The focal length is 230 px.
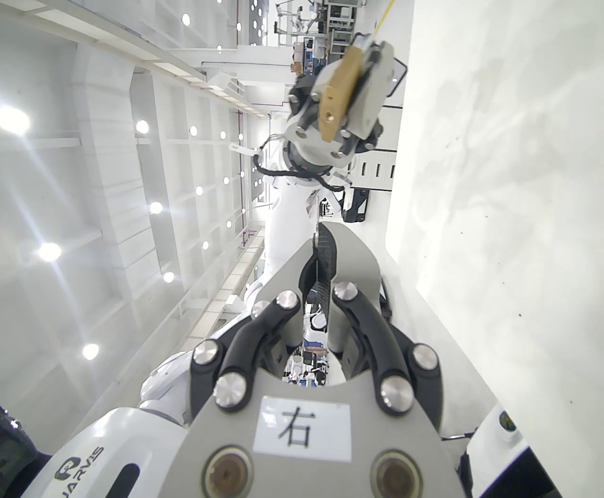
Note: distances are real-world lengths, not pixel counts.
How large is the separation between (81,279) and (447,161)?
156.91 inches

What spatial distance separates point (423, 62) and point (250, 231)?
653.8 centimetres

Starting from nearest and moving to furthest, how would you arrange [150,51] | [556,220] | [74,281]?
[556,220] → [74,281] → [150,51]

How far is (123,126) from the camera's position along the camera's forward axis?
3.02 metres

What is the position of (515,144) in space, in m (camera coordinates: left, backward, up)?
(-0.198, -0.204, 0.087)

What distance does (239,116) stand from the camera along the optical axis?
20.146 feet

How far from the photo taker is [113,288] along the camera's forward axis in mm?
3132

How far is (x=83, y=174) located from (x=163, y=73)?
2.24 meters

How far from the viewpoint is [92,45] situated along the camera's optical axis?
235.5cm

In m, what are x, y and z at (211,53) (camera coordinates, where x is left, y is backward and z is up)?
(2.028, -4.535, 3.857)

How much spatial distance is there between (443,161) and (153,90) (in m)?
4.79

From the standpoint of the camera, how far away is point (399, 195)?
0.49 meters

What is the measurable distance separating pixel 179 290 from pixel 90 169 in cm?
267.5

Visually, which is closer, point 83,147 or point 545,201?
point 545,201

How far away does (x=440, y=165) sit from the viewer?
0.33 m

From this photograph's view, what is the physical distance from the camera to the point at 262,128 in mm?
6202

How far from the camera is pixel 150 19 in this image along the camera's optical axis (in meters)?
3.12

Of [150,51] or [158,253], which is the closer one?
[150,51]

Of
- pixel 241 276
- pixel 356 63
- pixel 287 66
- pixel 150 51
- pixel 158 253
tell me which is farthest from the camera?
pixel 241 276

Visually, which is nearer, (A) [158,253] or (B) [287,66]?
(A) [158,253]

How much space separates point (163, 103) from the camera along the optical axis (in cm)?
385.4

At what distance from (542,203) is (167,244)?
190.47 inches

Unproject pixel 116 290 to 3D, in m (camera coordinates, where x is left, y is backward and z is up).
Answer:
(2.849, -3.171, -0.816)
